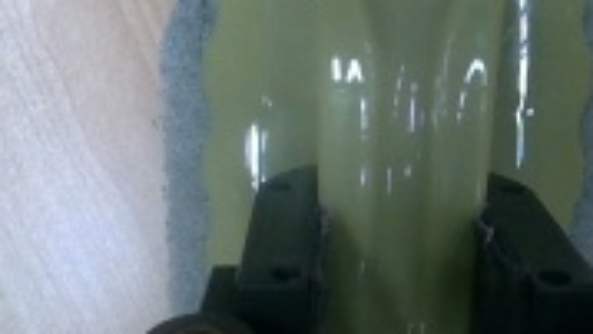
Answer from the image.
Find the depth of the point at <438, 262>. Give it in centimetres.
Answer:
That's 9.1 cm.
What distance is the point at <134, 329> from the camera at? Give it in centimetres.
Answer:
About 19.9 cm from the camera.
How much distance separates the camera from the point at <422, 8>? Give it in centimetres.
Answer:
The camera is 9.0 cm from the point at <422, 8>.
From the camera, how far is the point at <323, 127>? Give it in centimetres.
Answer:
It's about 9.2 cm away.
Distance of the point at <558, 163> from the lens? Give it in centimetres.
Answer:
It's 11.4 cm away.
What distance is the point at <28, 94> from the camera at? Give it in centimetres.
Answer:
I'd say 19.0 cm.
